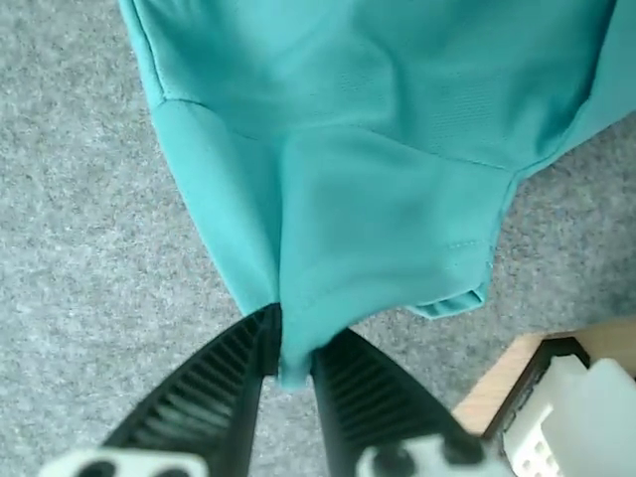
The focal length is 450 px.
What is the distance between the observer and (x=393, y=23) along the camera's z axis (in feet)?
0.493

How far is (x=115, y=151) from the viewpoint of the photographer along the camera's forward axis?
189 millimetres

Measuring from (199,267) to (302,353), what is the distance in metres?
0.100

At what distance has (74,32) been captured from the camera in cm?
17.4

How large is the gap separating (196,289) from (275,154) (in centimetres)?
7.8

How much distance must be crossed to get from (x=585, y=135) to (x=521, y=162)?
0.023m

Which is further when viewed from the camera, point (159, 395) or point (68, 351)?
point (68, 351)

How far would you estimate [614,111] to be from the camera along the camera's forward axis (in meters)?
0.151

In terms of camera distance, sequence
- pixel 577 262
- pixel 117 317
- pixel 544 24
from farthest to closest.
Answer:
pixel 117 317
pixel 577 262
pixel 544 24

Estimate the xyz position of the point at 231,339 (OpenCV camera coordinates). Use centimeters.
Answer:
(-2.1, 2.5, 11.3)

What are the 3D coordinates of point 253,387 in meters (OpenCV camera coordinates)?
(-0.014, 0.034, 0.103)

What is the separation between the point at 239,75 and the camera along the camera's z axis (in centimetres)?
16.3

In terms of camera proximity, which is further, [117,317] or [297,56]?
[117,317]

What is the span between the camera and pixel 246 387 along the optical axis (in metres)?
0.099

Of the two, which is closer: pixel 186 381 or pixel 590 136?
pixel 186 381

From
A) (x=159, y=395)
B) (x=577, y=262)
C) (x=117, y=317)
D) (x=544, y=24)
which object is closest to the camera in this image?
(x=159, y=395)

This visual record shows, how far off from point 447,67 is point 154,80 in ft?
0.339

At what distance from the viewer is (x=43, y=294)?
0.711 feet

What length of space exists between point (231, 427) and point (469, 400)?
15.9cm

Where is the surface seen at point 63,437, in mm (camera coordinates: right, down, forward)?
(-139, 109, 247)

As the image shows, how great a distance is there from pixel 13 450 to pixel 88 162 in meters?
0.183

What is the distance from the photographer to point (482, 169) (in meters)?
0.161

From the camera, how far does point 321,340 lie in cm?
11.7
